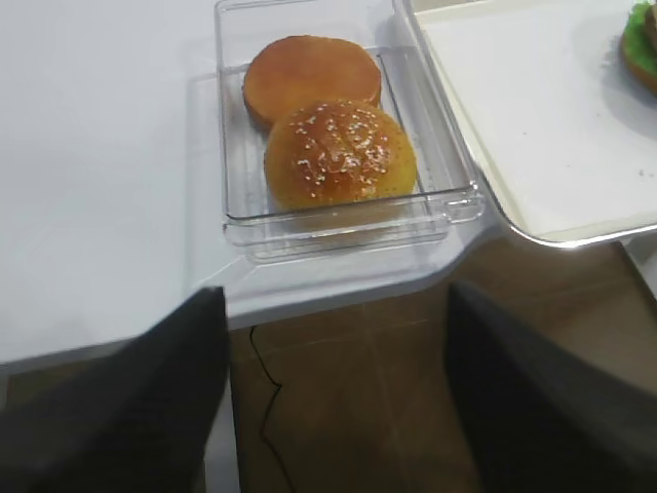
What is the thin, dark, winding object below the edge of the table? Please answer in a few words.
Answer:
A black cable
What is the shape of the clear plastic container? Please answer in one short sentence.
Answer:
The clear plastic container is rectangular.
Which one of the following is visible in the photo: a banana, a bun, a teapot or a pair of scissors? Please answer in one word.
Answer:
Bun
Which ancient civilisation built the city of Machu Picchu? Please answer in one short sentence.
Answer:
Machu Picchu was built by the Inca civilisation.
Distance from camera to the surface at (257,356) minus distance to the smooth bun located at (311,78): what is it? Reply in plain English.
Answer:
by 0.755 m
